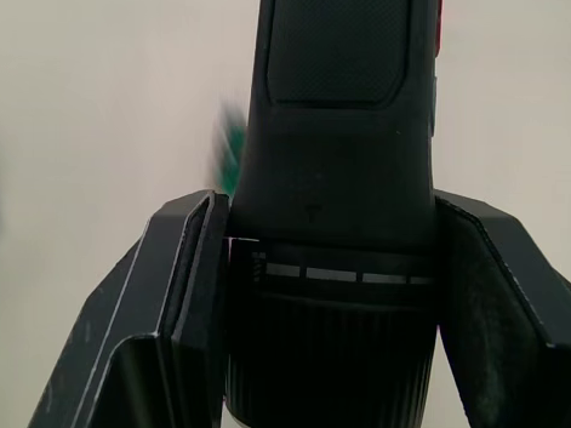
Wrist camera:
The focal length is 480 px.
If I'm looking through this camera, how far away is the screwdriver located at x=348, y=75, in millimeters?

81

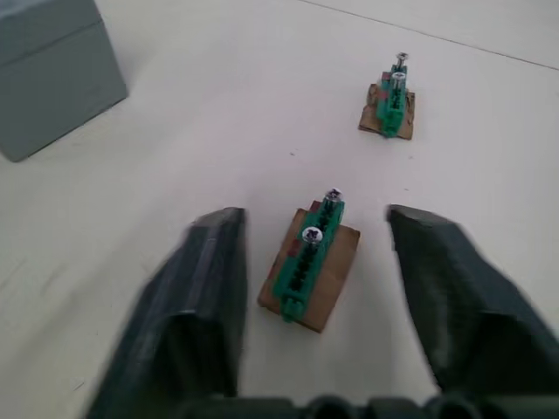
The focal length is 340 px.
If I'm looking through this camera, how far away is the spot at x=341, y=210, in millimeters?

118

